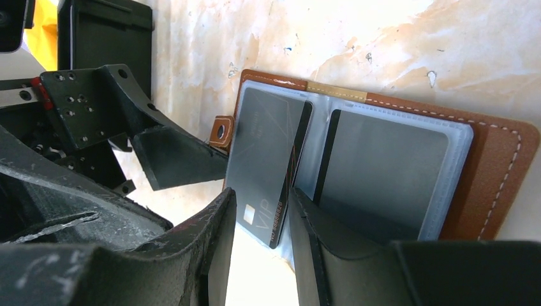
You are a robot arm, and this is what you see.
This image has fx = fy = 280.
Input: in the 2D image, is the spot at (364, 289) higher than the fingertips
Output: no
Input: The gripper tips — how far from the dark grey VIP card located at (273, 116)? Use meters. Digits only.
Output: 0.044
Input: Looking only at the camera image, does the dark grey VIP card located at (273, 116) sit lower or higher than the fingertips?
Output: higher
